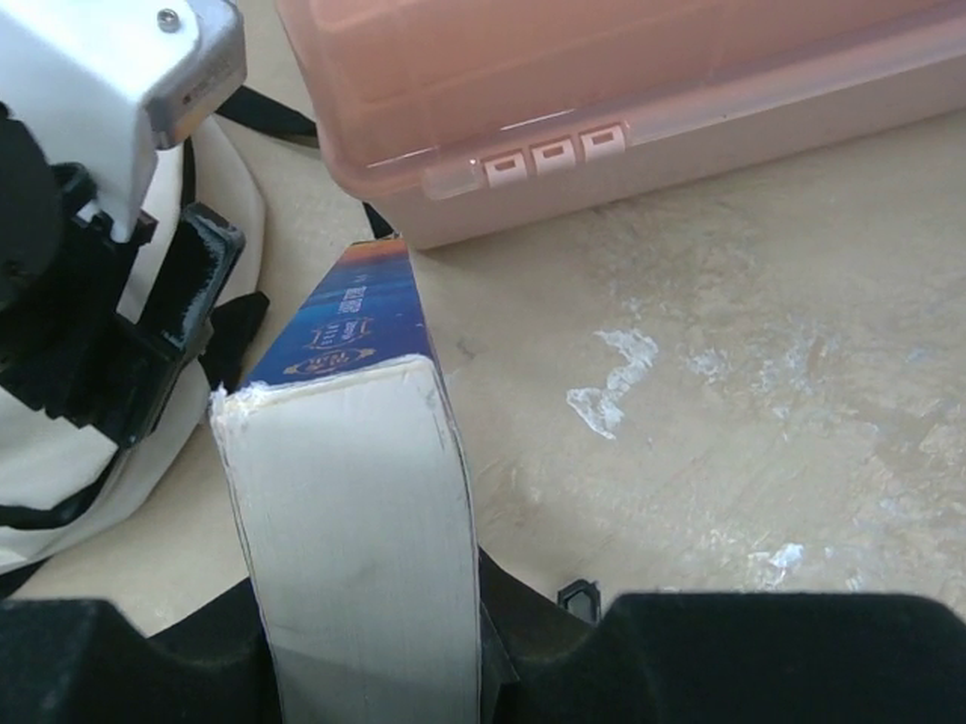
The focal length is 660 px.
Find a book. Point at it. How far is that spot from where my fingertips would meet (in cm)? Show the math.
Where the fingertips would meet: at (381, 532), depth ≈ 14.6 cm
Book: at (334, 429), depth ≈ 7.0 cm
Forward = object depth - fingertip depth = 7.0 - 14.6 = -7.6 cm
Right of the fingertips ≈ -0.4 cm
Down from the fingertips ≈ -3.0 cm
Total distance = √(forward² + right² + down²) = √((-7.6)² + (-0.4)² + (-3.0)²) = 8.2 cm
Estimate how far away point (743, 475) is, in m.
0.324
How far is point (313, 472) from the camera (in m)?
0.071
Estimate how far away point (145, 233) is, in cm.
20.7
